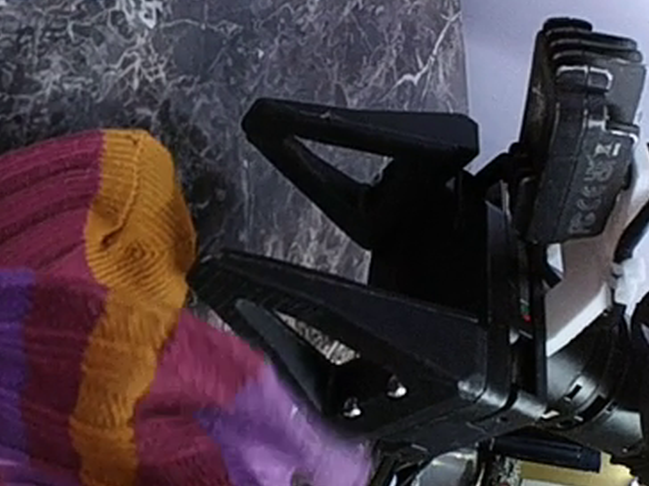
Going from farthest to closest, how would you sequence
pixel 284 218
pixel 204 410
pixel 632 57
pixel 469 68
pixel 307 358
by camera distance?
1. pixel 469 68
2. pixel 284 218
3. pixel 307 358
4. pixel 632 57
5. pixel 204 410

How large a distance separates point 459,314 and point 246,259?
0.058m

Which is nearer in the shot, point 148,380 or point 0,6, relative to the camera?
point 148,380

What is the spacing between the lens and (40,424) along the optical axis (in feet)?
0.325

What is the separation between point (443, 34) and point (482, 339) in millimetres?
374

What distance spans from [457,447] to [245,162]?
130 mm

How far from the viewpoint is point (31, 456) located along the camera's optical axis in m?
0.105

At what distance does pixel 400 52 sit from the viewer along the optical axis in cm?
38.3

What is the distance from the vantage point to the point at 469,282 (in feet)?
0.592

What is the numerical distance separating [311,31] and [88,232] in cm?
16.2

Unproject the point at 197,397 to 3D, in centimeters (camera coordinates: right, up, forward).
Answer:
(-1.9, -2.4, 9.2)

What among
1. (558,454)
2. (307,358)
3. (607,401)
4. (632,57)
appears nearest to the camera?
(632,57)

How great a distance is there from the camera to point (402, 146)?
0.200 meters

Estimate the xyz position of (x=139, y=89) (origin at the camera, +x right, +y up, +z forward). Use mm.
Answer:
(-55, 46, 175)

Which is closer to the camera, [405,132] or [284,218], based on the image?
[405,132]

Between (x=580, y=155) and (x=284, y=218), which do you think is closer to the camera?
(x=580, y=155)

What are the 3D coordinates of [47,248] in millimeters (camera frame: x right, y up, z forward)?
(-68, -2, 141)

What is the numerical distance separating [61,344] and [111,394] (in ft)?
0.040

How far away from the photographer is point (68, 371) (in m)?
0.095

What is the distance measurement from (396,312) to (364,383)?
0.030 meters

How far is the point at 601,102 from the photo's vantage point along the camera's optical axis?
122 mm

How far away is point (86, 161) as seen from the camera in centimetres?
14.3

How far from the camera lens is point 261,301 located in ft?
0.524
